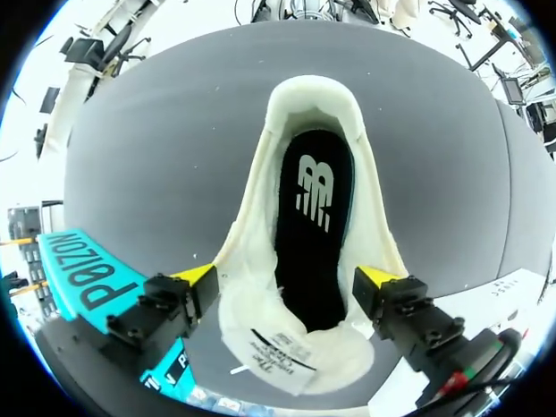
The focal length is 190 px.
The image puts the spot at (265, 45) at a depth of 184 mm.
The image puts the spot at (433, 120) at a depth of 156 mm.
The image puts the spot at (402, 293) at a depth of 60 mm.
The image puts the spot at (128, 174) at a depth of 231 mm.
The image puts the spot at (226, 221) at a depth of 203 mm.
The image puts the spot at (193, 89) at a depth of 204 mm.
